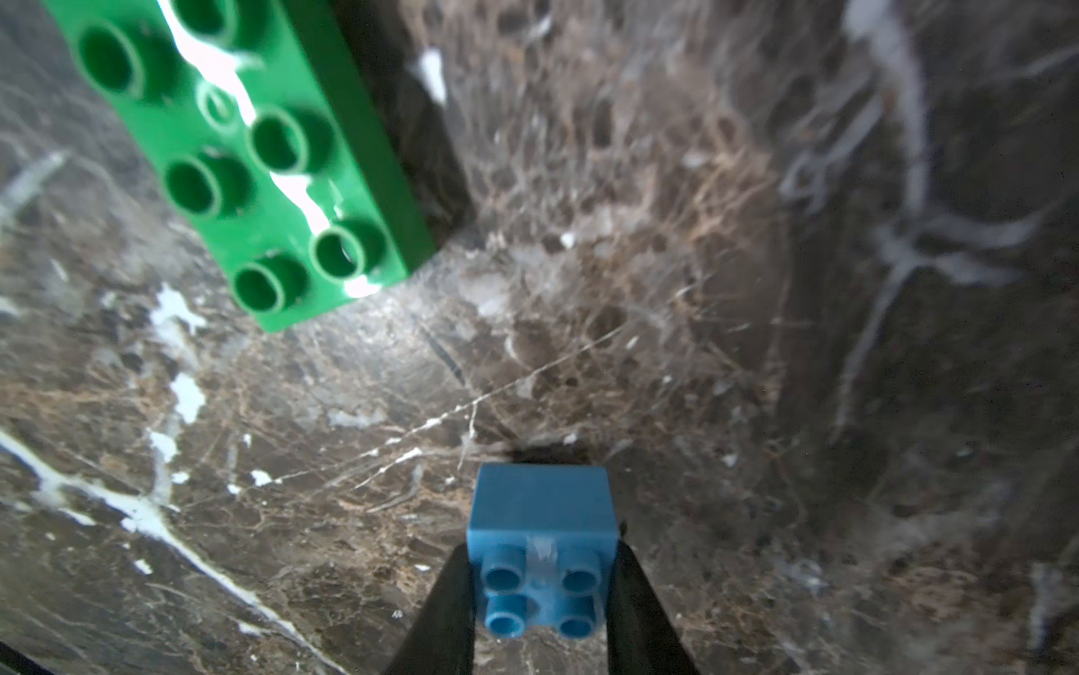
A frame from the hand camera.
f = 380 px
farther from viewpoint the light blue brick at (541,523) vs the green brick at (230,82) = light blue brick
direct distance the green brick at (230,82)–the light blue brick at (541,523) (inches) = 4
